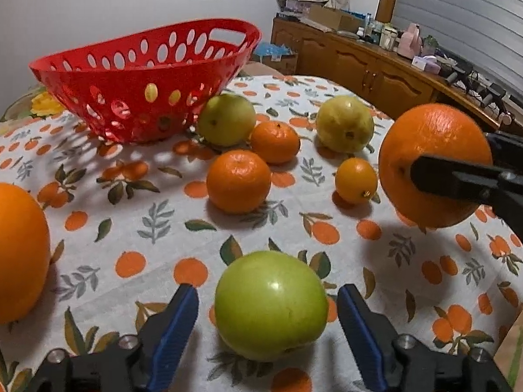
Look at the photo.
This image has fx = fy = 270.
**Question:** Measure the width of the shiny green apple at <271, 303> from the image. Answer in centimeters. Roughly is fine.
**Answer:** 5 cm

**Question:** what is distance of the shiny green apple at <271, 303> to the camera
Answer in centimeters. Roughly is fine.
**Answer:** 10 cm

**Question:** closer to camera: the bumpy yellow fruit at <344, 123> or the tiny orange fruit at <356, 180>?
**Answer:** the tiny orange fruit

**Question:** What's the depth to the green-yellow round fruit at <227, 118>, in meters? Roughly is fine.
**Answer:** 0.21 m

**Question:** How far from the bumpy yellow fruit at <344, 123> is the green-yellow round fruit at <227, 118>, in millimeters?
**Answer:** 105 mm

